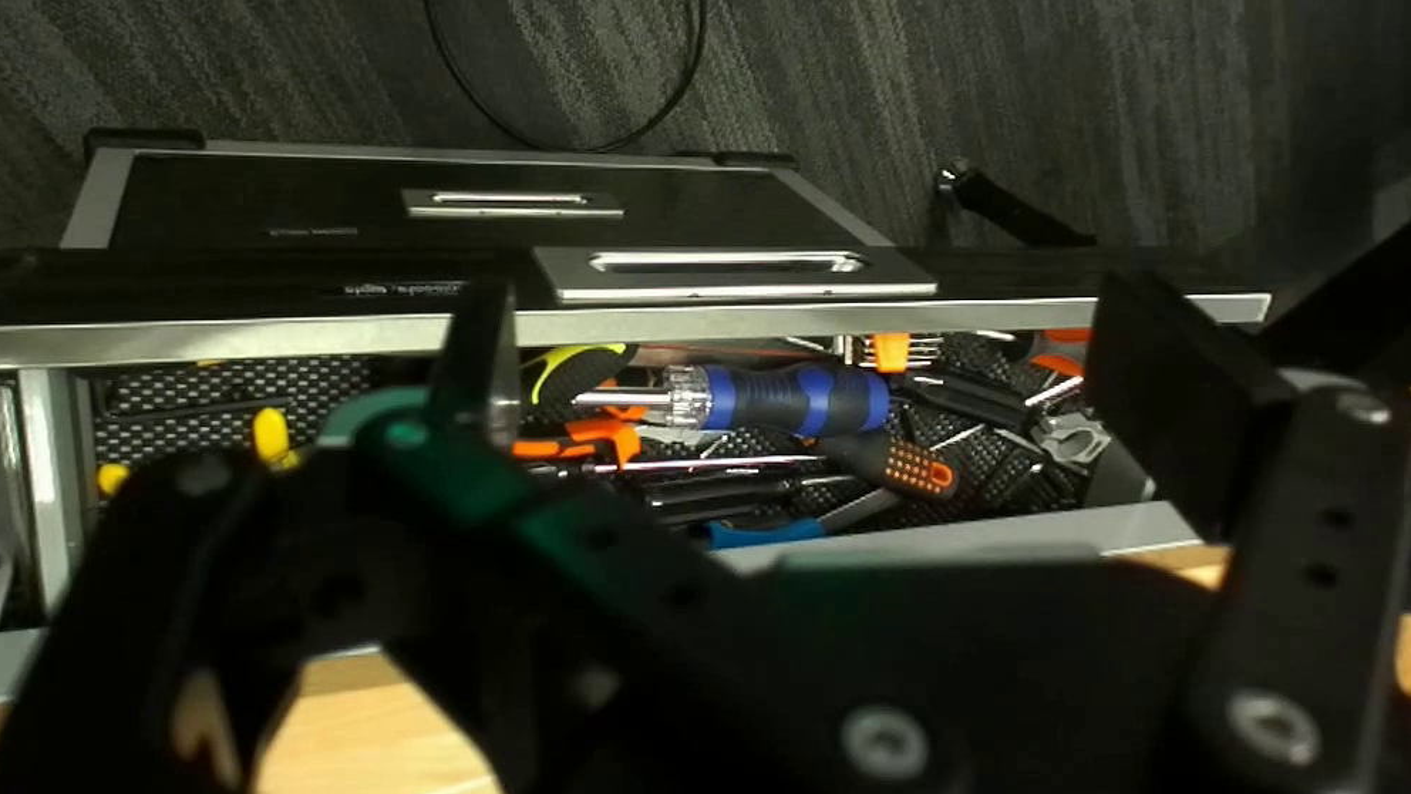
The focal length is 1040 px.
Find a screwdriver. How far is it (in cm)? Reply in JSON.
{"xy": [814, 400], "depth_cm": 77.8}
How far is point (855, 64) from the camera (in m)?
1.729
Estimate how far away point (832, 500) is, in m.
0.817
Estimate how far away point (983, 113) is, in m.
1.848
